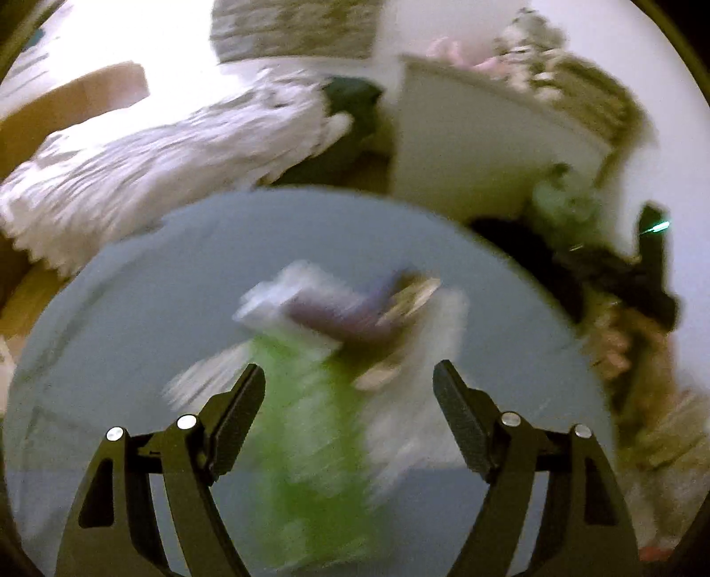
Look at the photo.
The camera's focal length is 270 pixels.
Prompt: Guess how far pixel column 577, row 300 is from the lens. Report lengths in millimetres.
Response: 368 millimetres.

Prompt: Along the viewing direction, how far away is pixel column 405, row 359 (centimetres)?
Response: 18.3 centimetres.

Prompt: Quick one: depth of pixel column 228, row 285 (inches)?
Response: 8.1 inches.

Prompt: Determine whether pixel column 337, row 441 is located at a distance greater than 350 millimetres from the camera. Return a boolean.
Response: False

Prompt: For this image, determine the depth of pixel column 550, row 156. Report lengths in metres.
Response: 0.484 metres.

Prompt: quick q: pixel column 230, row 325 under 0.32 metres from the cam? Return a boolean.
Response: True

